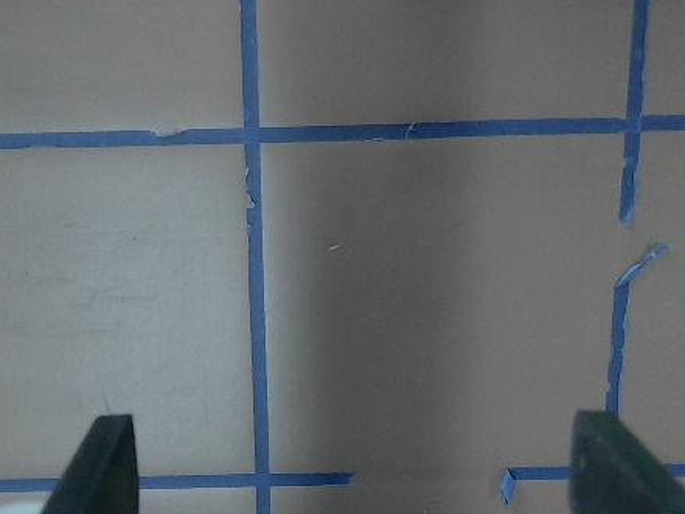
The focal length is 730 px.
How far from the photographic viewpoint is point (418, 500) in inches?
20.08

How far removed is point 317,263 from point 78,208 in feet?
0.514

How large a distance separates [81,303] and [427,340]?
0.229 meters

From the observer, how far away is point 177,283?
46.7 cm

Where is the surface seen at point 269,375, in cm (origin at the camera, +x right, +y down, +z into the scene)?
(-4.9, 7.9, 48.4)

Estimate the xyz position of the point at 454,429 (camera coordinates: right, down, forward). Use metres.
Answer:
(0.076, 0.117, 0.500)

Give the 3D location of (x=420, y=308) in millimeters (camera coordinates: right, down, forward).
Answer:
(51, 34, 481)

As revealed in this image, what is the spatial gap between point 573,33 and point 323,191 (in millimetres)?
180

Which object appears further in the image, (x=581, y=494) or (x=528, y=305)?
(x=528, y=305)

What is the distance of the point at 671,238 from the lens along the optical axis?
1.575 feet

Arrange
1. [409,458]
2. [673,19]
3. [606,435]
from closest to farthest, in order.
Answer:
[606,435]
[673,19]
[409,458]

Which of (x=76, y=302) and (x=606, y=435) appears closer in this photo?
(x=606, y=435)

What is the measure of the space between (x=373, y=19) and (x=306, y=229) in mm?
135

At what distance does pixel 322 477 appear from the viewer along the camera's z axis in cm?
50.3

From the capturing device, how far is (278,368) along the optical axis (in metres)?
0.484

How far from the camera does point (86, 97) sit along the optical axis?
0.441 metres

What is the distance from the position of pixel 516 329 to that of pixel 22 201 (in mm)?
331

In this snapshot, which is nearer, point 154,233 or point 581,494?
point 581,494

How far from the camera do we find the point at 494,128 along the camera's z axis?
1.506 ft

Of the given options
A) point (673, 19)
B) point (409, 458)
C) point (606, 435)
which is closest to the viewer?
point (606, 435)

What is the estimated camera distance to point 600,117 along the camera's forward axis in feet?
1.513

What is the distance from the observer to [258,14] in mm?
437

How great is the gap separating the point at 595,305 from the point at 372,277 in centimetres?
14.8
